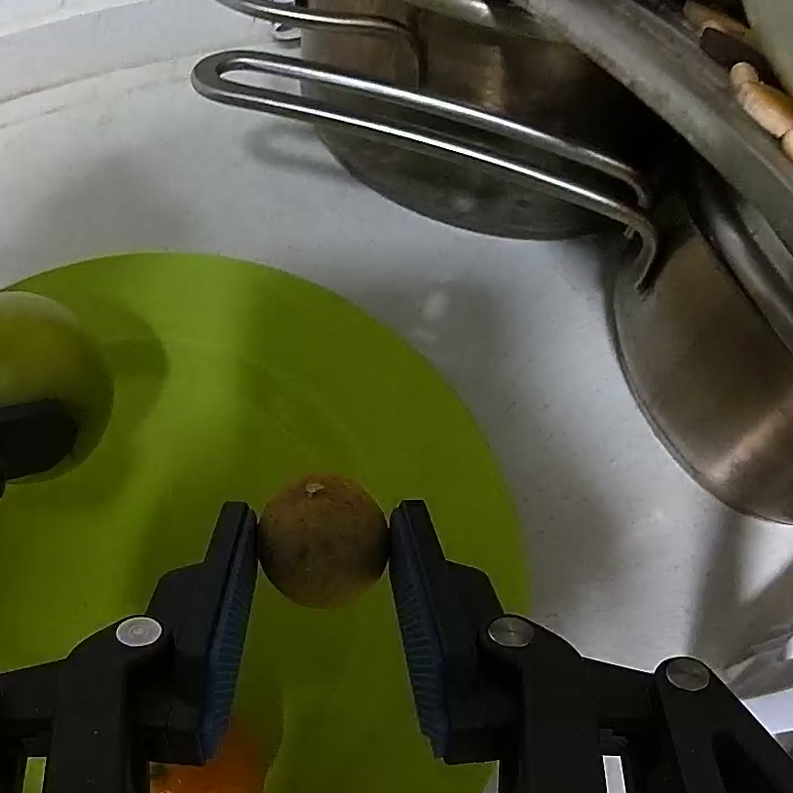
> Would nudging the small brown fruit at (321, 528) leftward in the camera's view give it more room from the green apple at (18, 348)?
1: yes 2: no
2: no
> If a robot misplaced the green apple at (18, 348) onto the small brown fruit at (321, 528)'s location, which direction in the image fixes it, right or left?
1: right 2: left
2: left
